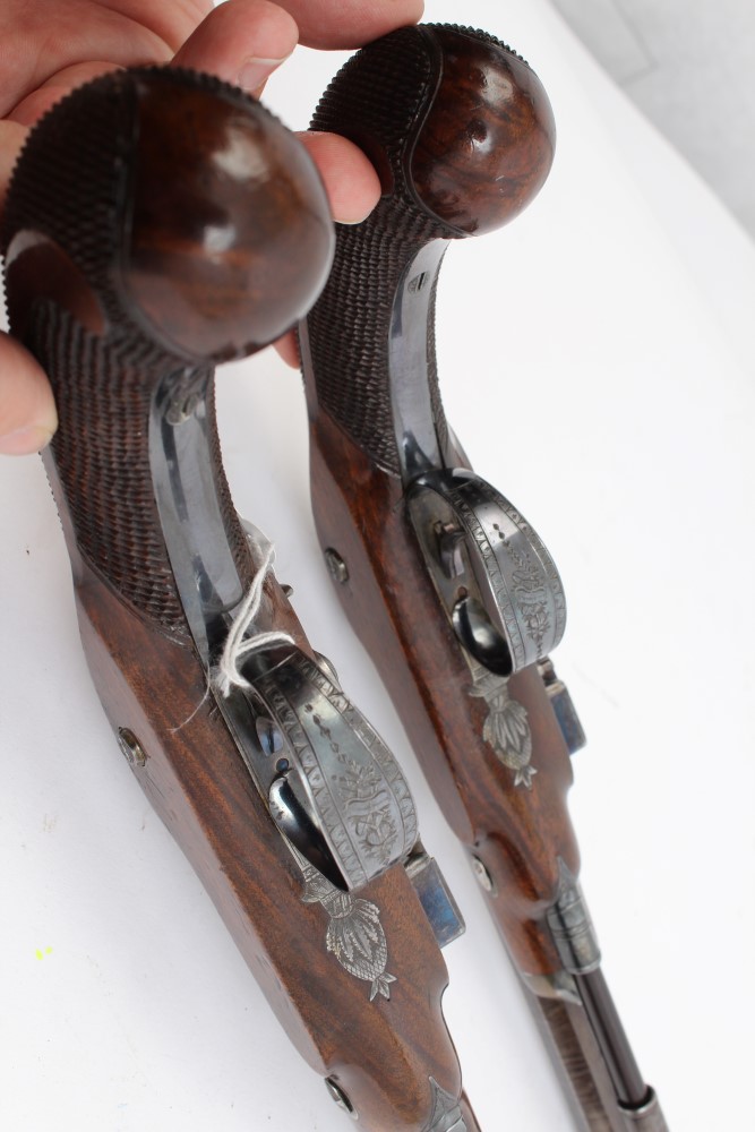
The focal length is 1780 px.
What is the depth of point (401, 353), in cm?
39.1
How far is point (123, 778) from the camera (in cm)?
39.0
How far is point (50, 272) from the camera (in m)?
0.297
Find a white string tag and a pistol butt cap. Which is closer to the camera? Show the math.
White string tag: at (241, 631), depth ≈ 35.5 cm
Pistol butt cap: at (222, 221), depth ≈ 27.6 cm
Depths: 27.6 < 35.5
Closer to the camera: pistol butt cap
